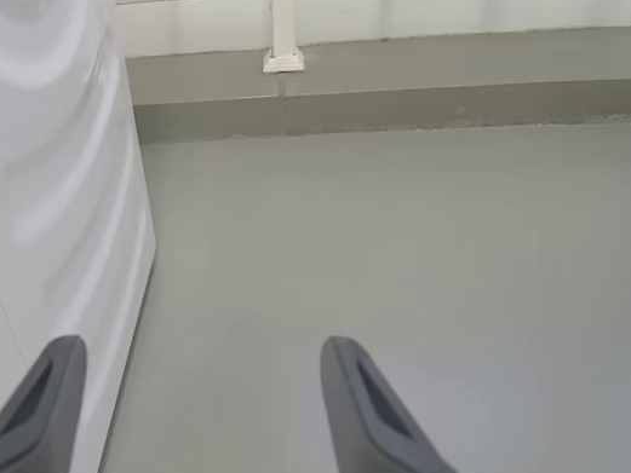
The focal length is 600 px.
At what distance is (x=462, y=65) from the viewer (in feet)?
3.51

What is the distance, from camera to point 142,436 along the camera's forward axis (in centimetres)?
53.1

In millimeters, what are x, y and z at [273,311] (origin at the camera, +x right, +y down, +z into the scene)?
(-47, 85, 671)

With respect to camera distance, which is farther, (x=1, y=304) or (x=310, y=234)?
(x=310, y=234)

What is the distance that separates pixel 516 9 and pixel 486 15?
52 mm

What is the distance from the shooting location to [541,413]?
0.57 m

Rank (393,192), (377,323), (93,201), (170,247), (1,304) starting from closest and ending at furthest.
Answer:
(1,304), (93,201), (377,323), (170,247), (393,192)

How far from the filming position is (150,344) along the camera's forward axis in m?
0.63

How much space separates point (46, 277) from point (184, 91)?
689 millimetres

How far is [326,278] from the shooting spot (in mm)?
717

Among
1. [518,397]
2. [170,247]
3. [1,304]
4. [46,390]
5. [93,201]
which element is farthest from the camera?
[170,247]

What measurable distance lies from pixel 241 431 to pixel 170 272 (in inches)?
10.11

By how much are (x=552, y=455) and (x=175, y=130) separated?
736 millimetres

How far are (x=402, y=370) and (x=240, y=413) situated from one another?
0.539ft

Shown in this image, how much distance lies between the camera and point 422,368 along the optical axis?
60.9cm

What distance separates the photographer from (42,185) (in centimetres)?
38.1

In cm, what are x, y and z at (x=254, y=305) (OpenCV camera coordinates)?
(-6.9, 8.0, 68.1)

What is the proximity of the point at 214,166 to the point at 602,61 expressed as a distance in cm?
64.5

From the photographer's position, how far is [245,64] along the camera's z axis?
42.92 inches

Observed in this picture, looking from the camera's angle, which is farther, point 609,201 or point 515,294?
point 609,201

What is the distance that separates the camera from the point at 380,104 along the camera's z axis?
3.292ft

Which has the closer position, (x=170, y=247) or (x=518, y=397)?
(x=518, y=397)

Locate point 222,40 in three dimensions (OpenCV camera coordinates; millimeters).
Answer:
(-175, -370, 1120)
